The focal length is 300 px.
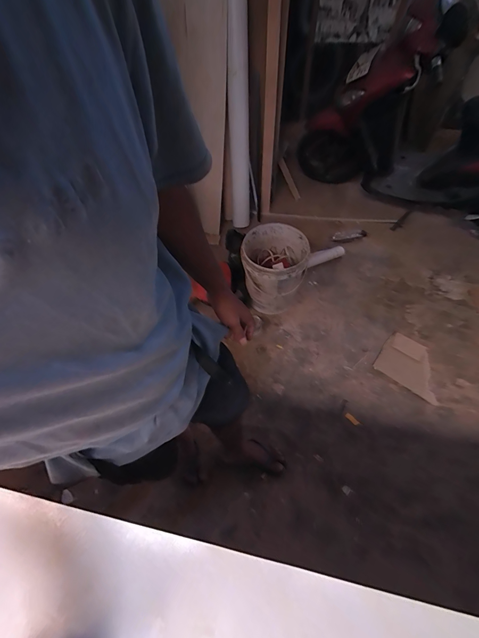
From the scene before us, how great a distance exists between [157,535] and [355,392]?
1.107 m

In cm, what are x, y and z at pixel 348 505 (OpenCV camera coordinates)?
(40.5, 69.4, 110.1)

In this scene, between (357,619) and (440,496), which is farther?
(440,496)

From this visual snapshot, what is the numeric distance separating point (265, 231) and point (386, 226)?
92.9cm

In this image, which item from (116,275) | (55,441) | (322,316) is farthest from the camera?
(322,316)

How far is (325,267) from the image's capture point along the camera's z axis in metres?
1.733

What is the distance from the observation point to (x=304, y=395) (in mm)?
1328

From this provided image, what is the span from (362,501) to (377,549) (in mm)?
155

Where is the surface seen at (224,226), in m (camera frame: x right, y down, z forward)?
(-0.094, -0.596, 1.911)

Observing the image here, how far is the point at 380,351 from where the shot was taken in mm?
1407

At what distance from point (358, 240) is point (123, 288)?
6.015 ft

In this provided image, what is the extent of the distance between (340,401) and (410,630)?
0.994 meters

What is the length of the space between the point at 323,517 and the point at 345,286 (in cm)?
110.5

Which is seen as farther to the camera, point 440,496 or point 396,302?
point 396,302

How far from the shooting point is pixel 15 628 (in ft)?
1.215

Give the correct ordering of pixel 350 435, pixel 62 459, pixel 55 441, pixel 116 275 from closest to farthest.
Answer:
pixel 116 275
pixel 55 441
pixel 62 459
pixel 350 435

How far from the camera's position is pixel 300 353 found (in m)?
1.430

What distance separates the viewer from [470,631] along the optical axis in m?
0.343

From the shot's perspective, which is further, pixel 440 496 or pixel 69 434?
pixel 440 496

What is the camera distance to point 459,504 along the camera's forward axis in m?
1.111

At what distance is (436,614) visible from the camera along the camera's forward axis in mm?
355

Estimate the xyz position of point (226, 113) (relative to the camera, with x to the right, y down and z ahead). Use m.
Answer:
(-0.067, -1.108, 1.595)

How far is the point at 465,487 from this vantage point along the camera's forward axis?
1.134 metres
